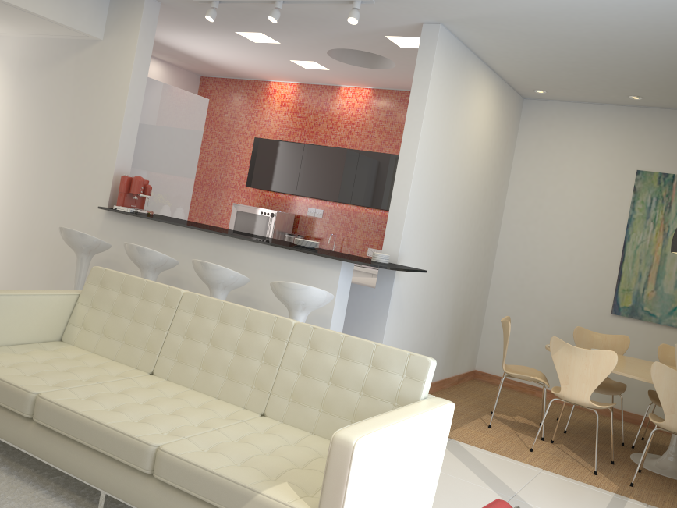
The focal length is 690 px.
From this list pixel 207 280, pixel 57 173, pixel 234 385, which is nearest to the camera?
pixel 234 385

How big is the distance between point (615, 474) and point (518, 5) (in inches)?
137

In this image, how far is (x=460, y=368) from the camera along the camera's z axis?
7340 mm

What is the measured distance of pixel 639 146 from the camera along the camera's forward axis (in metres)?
6.98

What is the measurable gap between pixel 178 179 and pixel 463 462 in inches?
167

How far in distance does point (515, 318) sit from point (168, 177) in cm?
402

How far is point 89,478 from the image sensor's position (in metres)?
3.08

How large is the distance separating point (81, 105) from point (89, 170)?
659 millimetres

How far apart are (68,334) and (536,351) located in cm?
495

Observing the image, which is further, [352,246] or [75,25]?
[352,246]

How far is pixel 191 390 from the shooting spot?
12.2ft

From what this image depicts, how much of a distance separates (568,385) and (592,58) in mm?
2704

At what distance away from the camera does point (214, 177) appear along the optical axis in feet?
32.3

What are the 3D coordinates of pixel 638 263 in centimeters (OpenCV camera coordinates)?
(304, 10, 693)

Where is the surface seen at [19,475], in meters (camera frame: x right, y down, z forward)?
(-1.52, 1.06, 3.41)

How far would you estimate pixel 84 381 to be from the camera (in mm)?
3661

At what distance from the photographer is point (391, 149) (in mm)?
8432

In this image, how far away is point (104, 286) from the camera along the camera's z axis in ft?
14.1

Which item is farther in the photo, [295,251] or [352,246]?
[352,246]

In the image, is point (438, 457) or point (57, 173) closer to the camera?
point (438, 457)

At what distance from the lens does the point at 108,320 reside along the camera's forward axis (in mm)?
4186

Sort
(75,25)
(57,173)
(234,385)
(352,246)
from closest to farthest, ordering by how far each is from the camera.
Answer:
(234,385)
(75,25)
(57,173)
(352,246)

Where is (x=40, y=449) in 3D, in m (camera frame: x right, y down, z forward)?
(-1.36, 0.89, 3.25)
